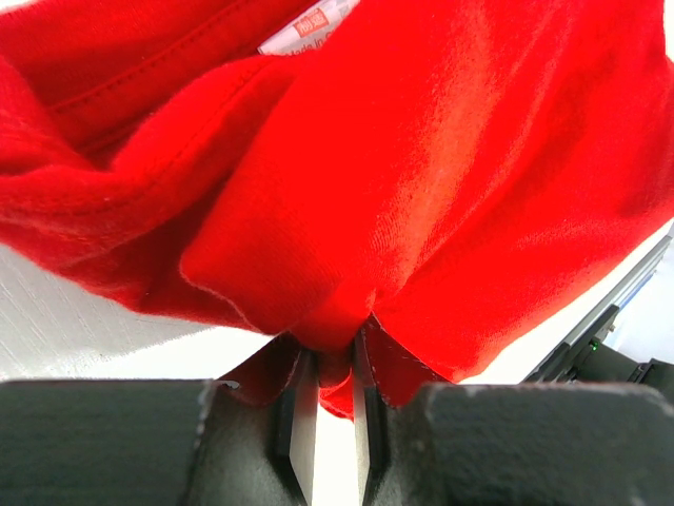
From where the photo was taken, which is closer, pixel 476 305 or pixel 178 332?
pixel 178 332

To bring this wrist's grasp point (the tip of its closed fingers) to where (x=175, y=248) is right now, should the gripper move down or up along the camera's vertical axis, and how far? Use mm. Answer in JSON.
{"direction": "up", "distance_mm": 21}

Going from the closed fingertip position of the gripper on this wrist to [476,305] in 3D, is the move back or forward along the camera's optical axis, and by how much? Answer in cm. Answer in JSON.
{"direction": "forward", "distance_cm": 3.6}

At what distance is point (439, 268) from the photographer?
6.99 inches

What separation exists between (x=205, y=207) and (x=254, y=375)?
53 mm

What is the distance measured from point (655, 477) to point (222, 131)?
0.335 feet

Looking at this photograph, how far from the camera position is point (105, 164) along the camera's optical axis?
3.87 inches

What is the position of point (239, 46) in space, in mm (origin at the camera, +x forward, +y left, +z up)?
(101, 22, 53)

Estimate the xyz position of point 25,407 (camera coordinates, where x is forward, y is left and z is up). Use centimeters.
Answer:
(3.3, 2.4, -1.1)

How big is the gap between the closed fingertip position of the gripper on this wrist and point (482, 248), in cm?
8.1

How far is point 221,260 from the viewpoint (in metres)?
0.11

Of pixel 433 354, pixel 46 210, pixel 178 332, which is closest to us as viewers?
pixel 46 210

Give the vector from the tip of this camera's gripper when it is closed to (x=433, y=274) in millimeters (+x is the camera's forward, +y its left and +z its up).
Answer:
(27, -47, 12)

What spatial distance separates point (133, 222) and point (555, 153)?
17.9 centimetres

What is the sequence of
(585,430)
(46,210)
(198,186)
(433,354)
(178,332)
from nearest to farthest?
(585,430), (46,210), (198,186), (178,332), (433,354)

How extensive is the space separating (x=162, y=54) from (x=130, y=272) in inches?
2.12

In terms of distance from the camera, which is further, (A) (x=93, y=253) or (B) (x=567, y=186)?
(B) (x=567, y=186)

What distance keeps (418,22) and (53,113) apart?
9.4cm

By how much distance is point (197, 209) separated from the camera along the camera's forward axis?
111mm

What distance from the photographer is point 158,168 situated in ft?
0.31

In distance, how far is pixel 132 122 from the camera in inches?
3.80

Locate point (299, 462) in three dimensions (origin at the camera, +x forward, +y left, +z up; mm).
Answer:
(74, 5, -36)

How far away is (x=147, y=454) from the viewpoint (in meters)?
0.03

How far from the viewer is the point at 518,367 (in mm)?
404

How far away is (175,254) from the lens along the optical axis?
114 mm

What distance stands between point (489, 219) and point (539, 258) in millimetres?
34

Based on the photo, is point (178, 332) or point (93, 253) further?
point (178, 332)
